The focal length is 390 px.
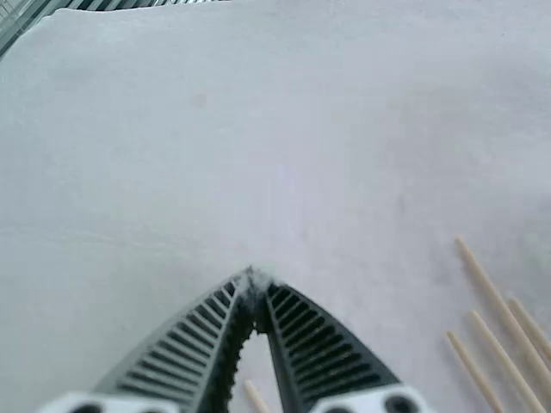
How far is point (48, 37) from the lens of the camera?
36.0 cm

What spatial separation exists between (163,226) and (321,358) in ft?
0.563

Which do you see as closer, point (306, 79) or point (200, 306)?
point (200, 306)

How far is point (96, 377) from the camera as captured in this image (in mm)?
211

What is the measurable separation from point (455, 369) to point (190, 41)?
294 millimetres

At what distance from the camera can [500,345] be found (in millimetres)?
183

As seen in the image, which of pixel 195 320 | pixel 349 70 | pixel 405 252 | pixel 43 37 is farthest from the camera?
pixel 43 37

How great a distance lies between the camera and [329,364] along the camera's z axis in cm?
9.3

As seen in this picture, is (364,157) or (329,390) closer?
(329,390)

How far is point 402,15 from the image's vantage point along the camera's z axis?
11.58 inches

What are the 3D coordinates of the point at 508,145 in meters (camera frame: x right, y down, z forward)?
(0.140, -0.033, 0.228)

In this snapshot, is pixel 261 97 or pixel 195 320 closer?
pixel 195 320

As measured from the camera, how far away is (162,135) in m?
0.281

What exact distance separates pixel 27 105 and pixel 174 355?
0.310 m

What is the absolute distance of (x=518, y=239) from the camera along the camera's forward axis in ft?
0.667

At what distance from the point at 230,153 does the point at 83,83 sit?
6.02 inches

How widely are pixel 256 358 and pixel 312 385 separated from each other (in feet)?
0.395

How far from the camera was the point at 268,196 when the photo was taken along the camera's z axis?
24.2 centimetres

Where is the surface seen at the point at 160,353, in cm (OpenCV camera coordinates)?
(-2.5, 3.6, 9.4)

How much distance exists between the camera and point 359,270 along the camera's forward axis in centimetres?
21.1

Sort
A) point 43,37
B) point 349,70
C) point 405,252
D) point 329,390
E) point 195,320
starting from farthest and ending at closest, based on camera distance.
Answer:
point 43,37, point 349,70, point 405,252, point 195,320, point 329,390

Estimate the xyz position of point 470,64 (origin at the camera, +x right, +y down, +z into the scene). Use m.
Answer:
(0.135, -0.092, 0.261)

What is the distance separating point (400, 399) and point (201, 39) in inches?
12.24
